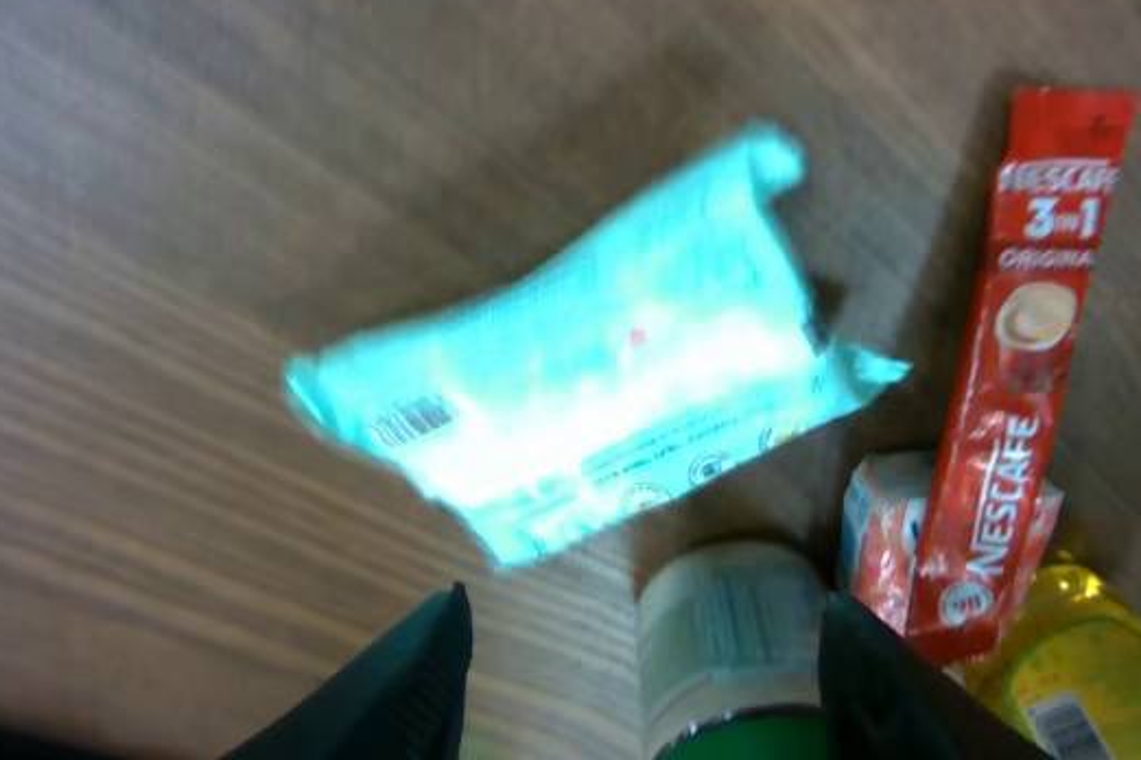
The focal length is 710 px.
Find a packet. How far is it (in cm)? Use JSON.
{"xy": [1056, 180], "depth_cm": 15.7}
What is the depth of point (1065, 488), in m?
0.226
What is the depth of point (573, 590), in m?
0.238
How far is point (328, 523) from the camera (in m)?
0.214
